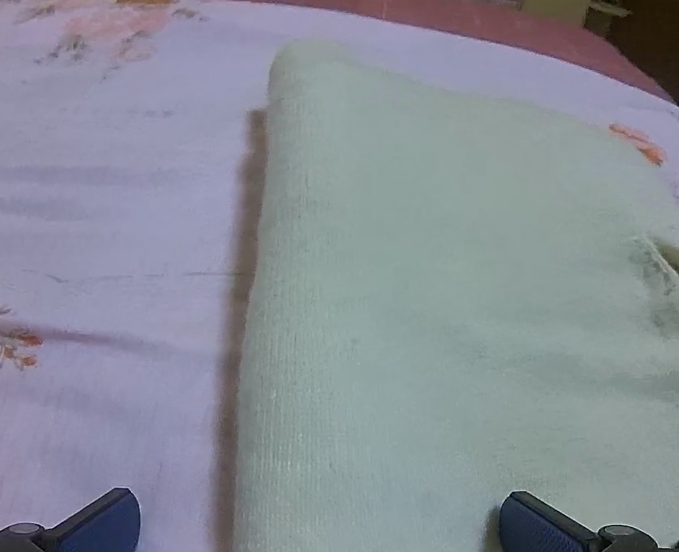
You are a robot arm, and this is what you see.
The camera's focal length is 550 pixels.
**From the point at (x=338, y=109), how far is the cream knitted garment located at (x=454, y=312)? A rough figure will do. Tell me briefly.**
Just about 10 centimetres.

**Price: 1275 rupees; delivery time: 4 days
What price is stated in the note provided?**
The stated price is 1275 rupees.

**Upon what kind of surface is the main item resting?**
A pale, flower-print cloth

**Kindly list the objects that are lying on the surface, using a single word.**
Garment

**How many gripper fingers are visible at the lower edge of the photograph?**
Two gripper fingers are visible.

